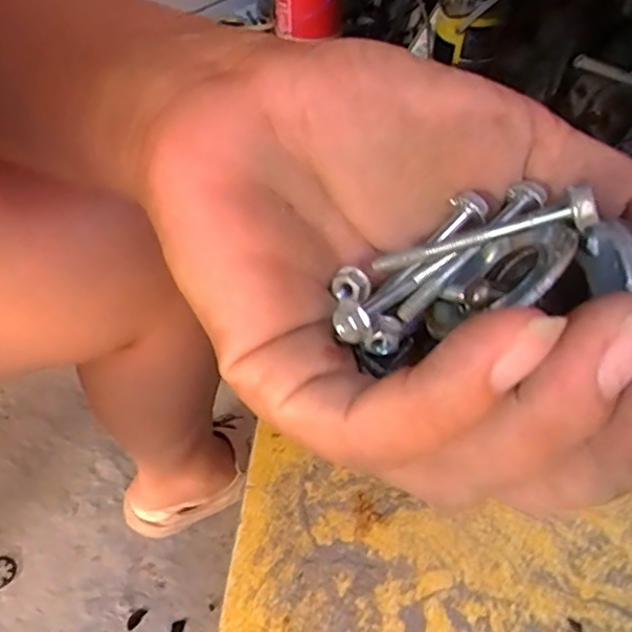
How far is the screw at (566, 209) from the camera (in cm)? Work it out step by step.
Edges: (375, 271), (593, 193)
Real size ≈ 4.5 cm
Apparent size = √((593 − 375)² + (271 − 193)²) = 232 px
Focal length ≈ 600 px
Distance = focal length × real size ÷ apparent size = 600 × 4.5 ÷ 232 = 11.6 cm
